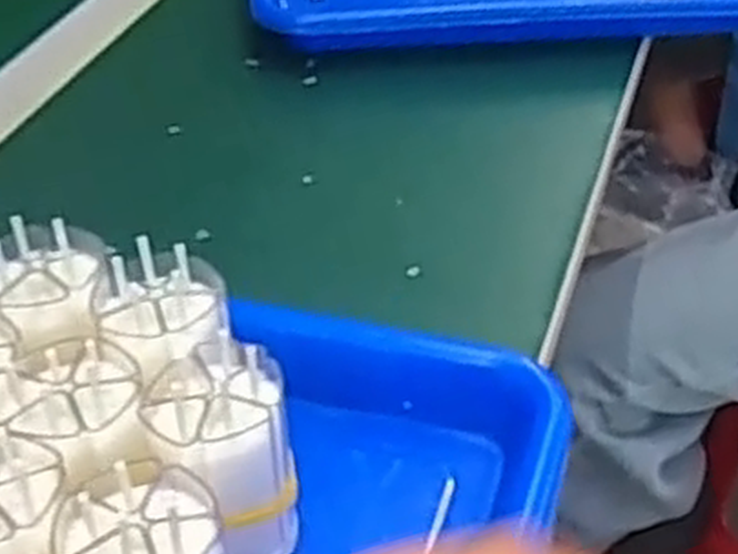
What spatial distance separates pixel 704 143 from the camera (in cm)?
155.8

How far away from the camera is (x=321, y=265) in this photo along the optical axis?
1.812ft

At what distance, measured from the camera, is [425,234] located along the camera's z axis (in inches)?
22.36

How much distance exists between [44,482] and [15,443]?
0.017 m

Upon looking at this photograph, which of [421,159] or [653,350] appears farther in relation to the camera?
[653,350]

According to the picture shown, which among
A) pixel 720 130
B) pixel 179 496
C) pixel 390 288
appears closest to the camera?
pixel 179 496

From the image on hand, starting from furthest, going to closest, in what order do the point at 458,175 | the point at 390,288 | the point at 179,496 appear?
the point at 458,175 > the point at 390,288 > the point at 179,496

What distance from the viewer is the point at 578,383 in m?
0.821

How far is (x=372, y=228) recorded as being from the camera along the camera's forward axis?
0.575m

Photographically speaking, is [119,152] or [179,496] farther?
[119,152]

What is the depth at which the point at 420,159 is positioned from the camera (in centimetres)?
61.8

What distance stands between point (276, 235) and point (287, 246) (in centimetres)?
1.1

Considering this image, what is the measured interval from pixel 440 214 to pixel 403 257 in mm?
37

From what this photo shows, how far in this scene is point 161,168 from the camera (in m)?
0.613

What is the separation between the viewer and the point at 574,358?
0.823 meters

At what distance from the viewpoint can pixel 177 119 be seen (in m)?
0.650

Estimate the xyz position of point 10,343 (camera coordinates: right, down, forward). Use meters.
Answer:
(-0.104, 0.019, 0.369)

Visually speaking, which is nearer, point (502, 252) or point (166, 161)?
point (502, 252)

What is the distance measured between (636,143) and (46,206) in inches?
40.28

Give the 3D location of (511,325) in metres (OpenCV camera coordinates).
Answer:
(0.061, 0.021, 0.512)

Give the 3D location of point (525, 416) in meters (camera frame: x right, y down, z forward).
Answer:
(0.051, 0.046, 0.392)

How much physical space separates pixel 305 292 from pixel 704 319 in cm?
38.5

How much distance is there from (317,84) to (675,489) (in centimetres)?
45.2
